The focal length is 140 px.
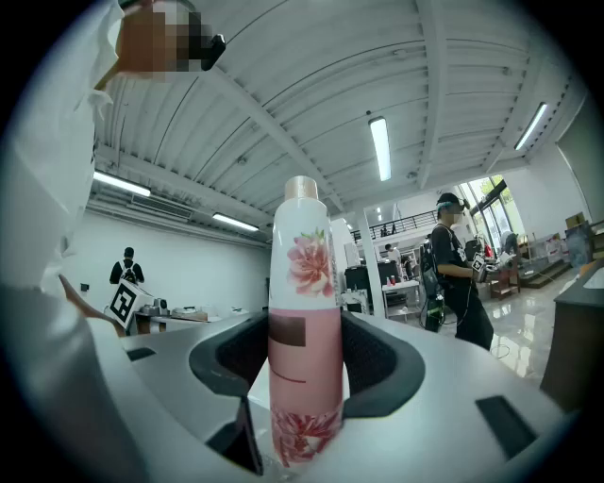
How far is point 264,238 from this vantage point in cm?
499.5

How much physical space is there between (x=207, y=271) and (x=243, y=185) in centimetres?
260.2

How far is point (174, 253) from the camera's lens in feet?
9.03

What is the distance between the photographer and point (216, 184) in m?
2.27

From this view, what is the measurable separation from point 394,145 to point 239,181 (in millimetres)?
2691

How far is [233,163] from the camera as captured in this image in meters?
1.92

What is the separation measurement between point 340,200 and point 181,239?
4.15 meters

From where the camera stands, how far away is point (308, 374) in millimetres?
70

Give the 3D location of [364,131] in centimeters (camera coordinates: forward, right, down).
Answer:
(160.7, 82.9, -153.0)

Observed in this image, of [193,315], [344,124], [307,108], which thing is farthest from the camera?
[193,315]

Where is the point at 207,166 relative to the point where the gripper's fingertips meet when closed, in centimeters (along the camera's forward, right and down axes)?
(171.7, -151.9, -123.0)

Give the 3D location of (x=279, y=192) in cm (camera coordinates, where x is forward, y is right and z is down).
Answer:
(284.2, -52.0, -101.1)

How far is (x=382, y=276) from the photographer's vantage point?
3.03 m

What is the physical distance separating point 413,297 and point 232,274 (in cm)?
485.1

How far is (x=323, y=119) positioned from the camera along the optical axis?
1.43 metres

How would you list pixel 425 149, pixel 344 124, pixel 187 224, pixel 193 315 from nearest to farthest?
pixel 344 124
pixel 425 149
pixel 193 315
pixel 187 224

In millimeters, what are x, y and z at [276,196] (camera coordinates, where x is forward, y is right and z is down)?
(2962, -601, -970)

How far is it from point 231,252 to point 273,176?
2987 millimetres

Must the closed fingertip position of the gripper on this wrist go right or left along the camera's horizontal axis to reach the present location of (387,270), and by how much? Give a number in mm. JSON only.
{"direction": "right", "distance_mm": 1917}

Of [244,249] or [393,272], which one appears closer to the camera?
[393,272]

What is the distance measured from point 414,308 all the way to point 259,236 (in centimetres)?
479.0

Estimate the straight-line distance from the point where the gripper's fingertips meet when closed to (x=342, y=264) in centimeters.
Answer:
411.1

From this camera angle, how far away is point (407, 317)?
2.55 meters

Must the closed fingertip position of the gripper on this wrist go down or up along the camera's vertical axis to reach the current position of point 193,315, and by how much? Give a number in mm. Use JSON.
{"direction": "down", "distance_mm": 1439}

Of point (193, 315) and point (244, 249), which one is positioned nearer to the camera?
point (193, 315)

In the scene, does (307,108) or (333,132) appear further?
(333,132)

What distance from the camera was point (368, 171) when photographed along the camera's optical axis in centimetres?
241.2
